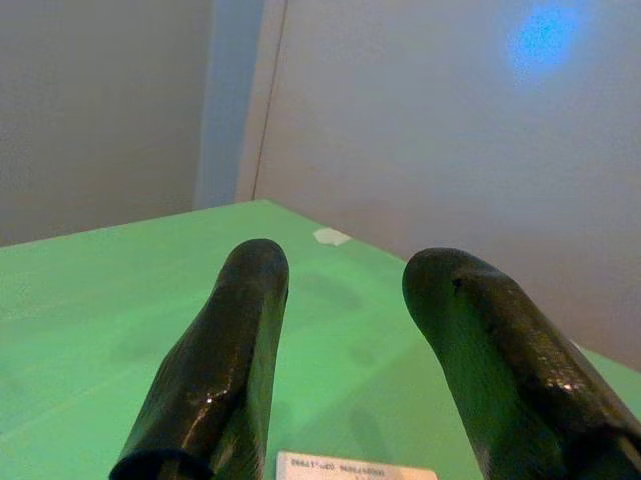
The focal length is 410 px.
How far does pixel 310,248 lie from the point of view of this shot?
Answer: Approximately 0.424 meters.
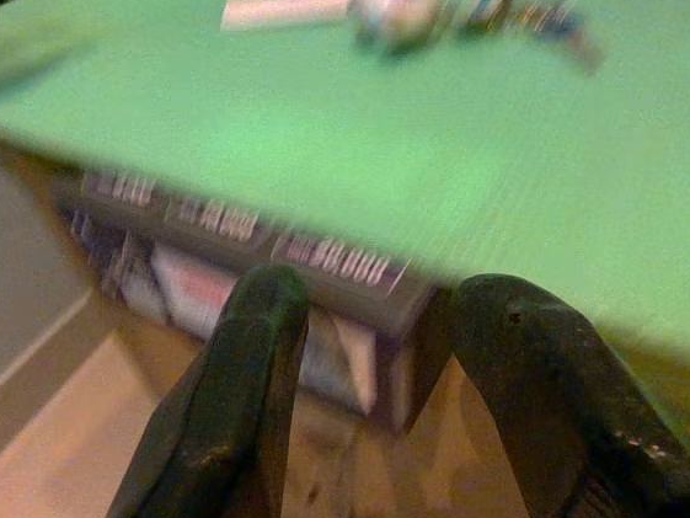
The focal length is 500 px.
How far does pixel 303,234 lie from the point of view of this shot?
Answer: Approximately 0.137 meters.
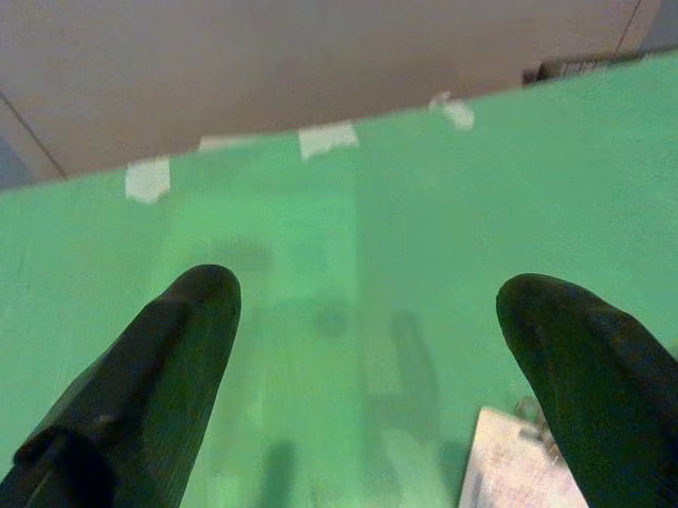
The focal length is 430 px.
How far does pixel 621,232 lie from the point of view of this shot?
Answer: Approximately 0.240 meters.
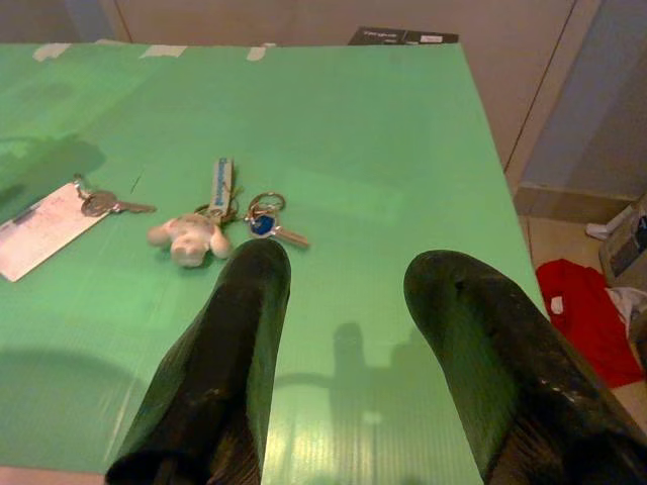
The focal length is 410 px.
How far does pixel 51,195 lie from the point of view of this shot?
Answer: Approximately 0.309 meters.
